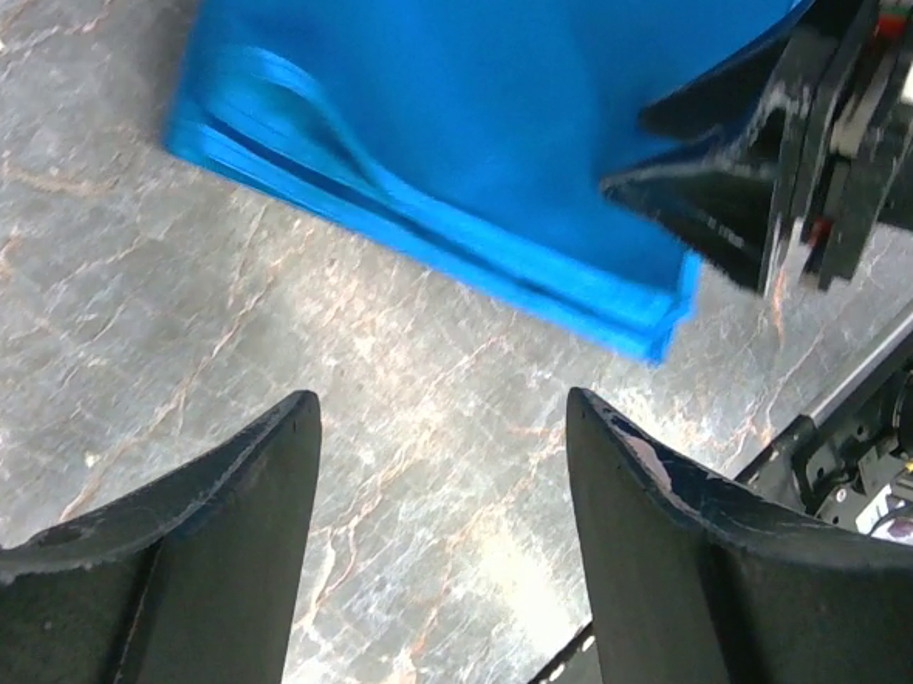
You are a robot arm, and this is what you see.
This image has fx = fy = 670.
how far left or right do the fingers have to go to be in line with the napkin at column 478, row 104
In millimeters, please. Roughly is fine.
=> 15 mm to the right or so.
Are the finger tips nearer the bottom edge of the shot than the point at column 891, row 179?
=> Yes.
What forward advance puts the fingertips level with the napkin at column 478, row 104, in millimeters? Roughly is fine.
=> The napkin at column 478, row 104 is 149 mm ahead.
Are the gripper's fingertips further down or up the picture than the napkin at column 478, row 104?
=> The gripper's fingertips are further down in the picture.
